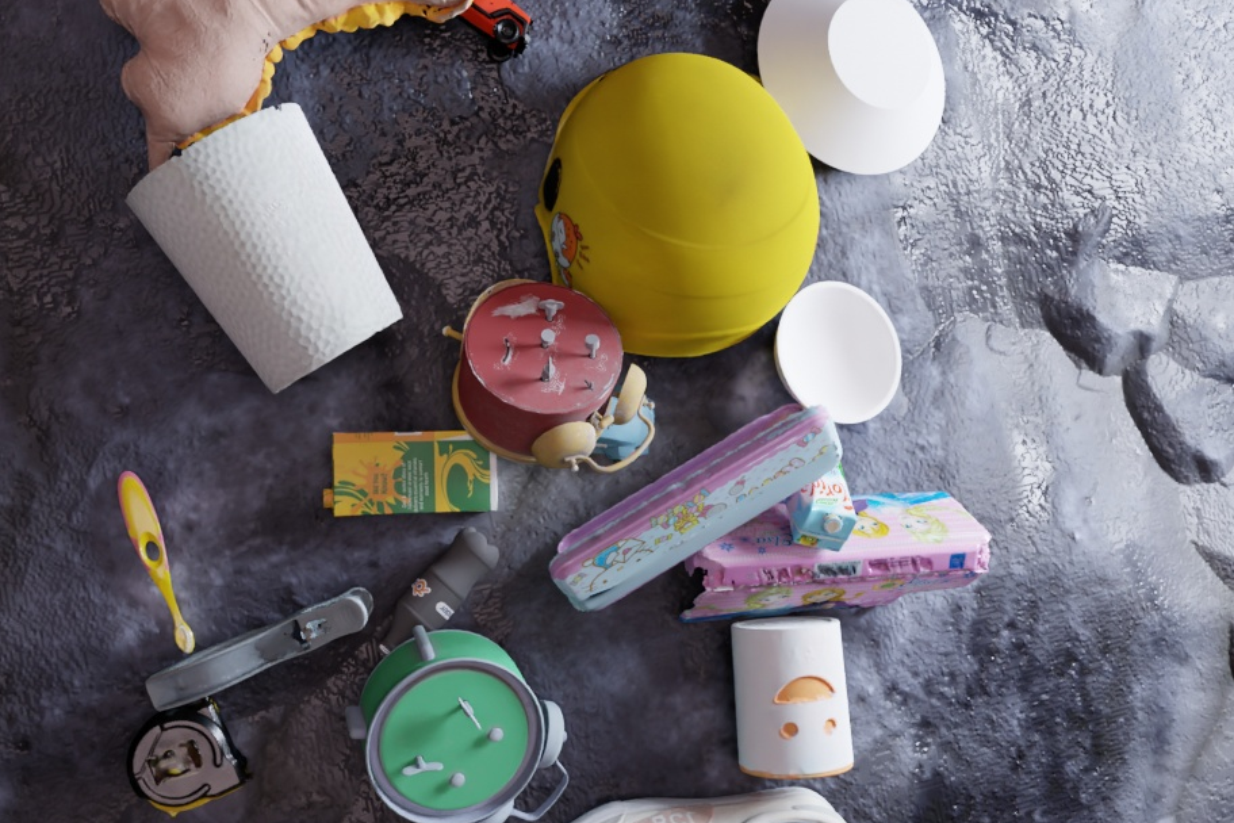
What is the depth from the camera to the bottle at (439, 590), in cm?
89.2
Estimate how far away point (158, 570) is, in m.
0.860
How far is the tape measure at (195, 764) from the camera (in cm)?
84.9
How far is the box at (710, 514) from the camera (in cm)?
86.1
